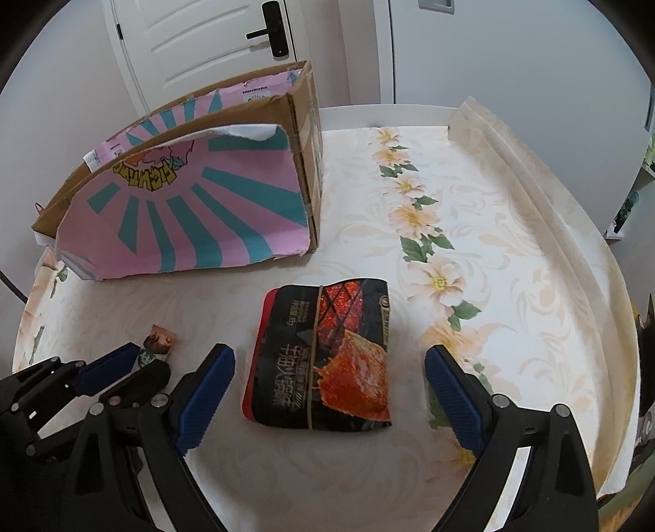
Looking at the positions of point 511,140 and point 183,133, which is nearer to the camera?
point 183,133

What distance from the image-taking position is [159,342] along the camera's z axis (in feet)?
0.433

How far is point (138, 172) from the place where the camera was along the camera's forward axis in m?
0.099

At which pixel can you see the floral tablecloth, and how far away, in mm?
(450, 204), 178 mm

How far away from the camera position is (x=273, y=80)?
0.188 metres

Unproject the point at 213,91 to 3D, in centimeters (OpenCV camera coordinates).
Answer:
(-12.0, -19.7, 18.8)

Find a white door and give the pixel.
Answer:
(213,44)

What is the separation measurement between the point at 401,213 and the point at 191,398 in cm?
17.3

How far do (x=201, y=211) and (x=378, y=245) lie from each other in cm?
11.3

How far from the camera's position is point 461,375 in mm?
81

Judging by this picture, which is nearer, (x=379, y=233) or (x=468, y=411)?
(x=468, y=411)

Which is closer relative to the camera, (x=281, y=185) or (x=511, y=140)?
(x=281, y=185)

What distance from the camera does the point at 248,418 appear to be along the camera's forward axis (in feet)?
0.324

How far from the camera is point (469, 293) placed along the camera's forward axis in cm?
13.3

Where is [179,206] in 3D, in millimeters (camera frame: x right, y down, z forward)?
(-87, -43, 124)

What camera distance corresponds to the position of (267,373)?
108mm

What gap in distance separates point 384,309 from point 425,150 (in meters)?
0.205

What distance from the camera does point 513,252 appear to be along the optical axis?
14.5 centimetres

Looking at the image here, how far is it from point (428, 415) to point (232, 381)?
101 millimetres
